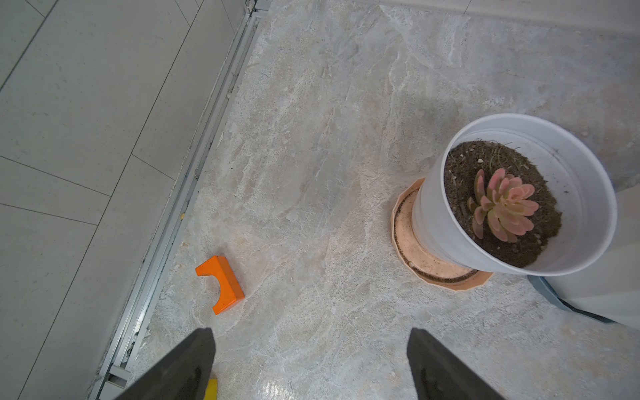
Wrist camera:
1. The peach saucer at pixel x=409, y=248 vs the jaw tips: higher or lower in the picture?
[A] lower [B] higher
[B]
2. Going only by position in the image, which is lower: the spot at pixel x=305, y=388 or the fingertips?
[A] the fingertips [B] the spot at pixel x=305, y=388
[B]
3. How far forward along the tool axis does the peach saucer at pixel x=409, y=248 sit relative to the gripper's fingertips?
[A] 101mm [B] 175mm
[B]
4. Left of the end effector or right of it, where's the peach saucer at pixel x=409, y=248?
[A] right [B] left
[A]
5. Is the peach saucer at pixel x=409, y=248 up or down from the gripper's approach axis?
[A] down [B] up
[A]
